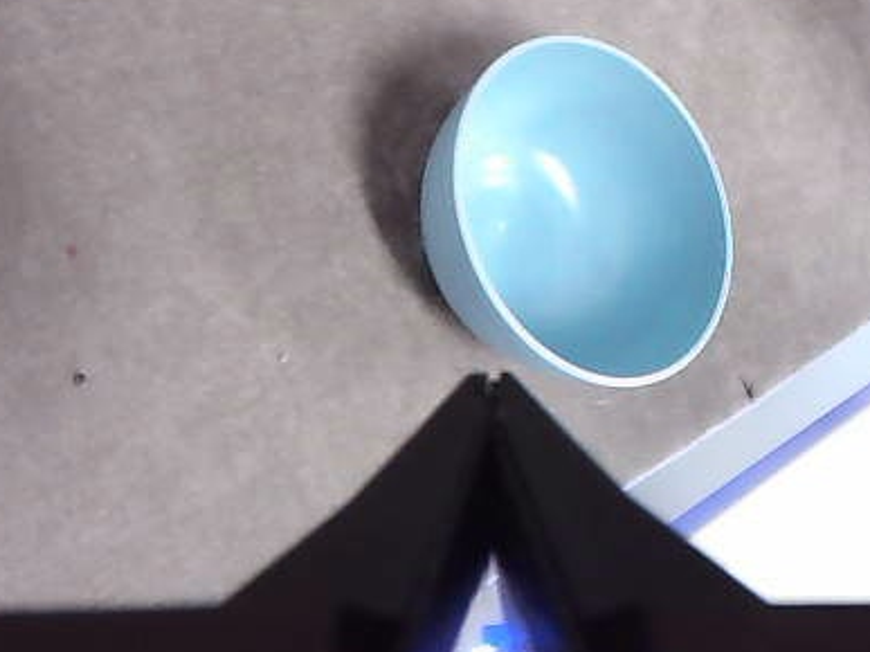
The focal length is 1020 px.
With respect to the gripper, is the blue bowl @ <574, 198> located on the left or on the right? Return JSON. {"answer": "right"}
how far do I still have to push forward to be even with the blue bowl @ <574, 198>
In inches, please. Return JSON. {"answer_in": 10.4}
